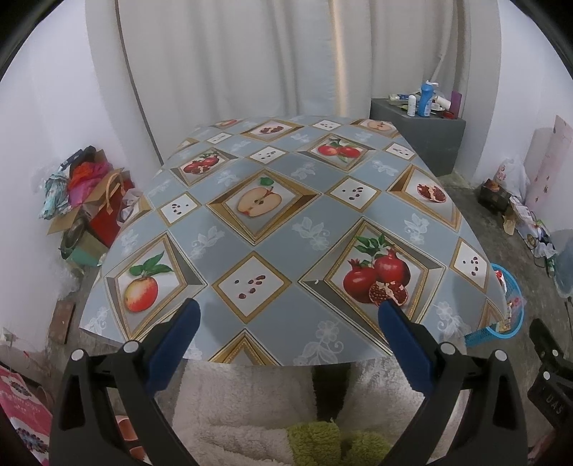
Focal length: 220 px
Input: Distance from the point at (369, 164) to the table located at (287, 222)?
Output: About 21.0 centimeters
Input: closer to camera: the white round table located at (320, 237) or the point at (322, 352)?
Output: No white round table visible
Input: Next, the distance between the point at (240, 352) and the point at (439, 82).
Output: About 169.6 centimeters
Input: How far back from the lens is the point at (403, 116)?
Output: About 77.9 centimeters
